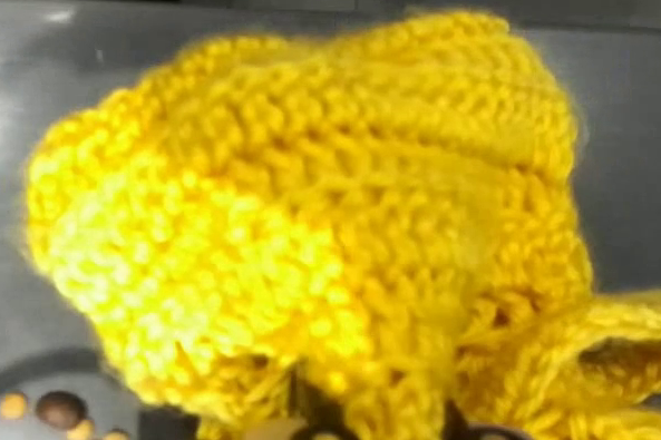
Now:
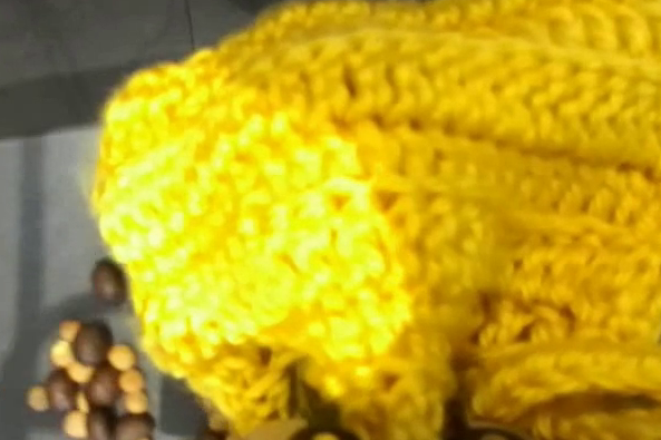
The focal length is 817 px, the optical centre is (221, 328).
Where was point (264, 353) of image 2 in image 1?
moved
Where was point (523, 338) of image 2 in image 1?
moved
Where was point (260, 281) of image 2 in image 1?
moved
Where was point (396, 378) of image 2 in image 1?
moved
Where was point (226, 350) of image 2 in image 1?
moved
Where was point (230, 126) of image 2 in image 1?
moved
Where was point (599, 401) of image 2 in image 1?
moved
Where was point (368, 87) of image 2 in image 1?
moved
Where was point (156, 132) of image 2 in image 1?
moved
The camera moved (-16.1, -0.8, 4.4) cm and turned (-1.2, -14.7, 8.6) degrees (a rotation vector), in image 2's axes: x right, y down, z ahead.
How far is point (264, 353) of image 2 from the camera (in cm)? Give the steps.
Match in image 1: it moved, so can't triangulate
Depth by eye ~ 14.6 cm
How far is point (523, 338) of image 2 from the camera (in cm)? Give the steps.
Match in image 1: it moved, so can't triangulate
Depth by eye ~ 14.1 cm
